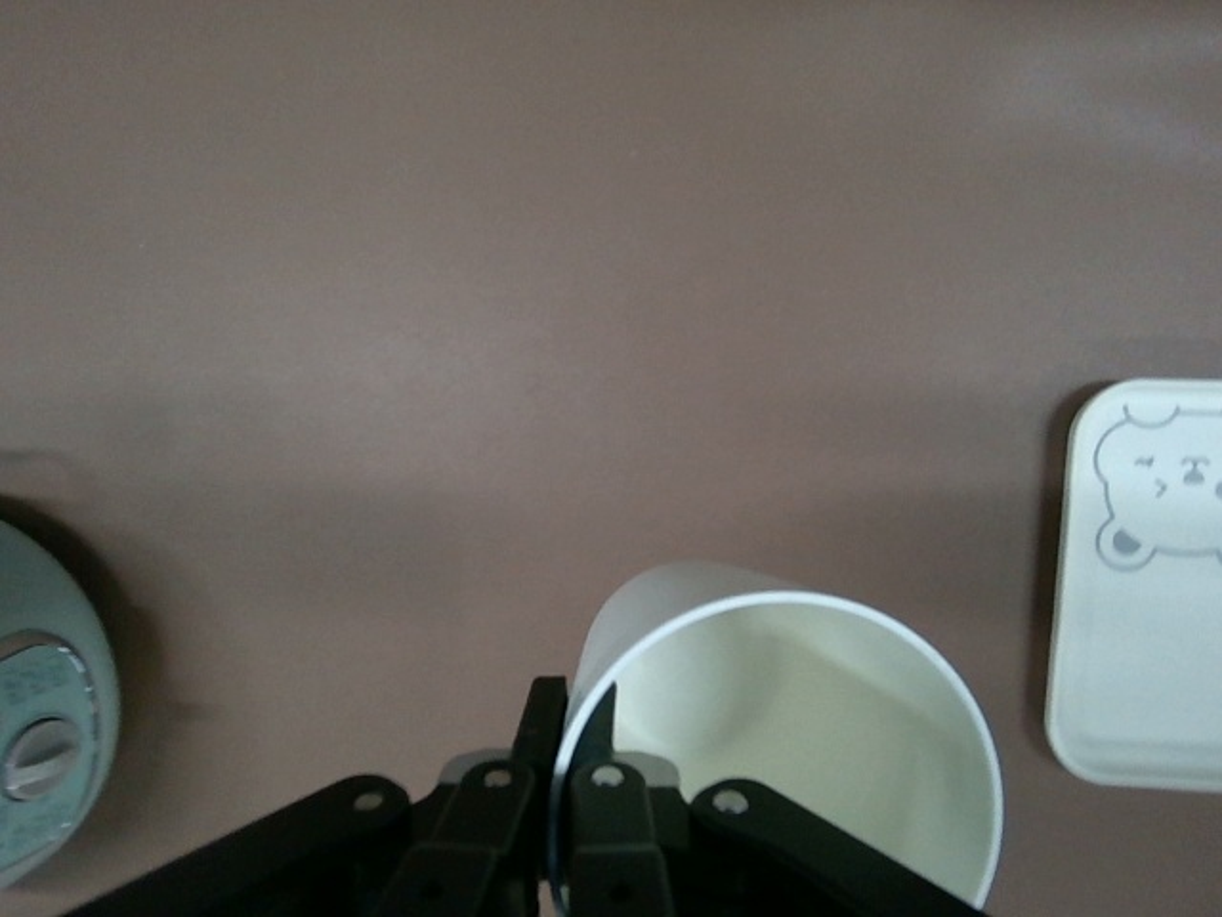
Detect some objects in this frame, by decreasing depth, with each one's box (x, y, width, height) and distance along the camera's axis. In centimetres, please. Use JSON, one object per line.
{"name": "white rectangular tray", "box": [1046, 380, 176, 411], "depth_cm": 40.6}
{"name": "light green round timer", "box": [0, 522, 118, 364], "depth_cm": 39.7}

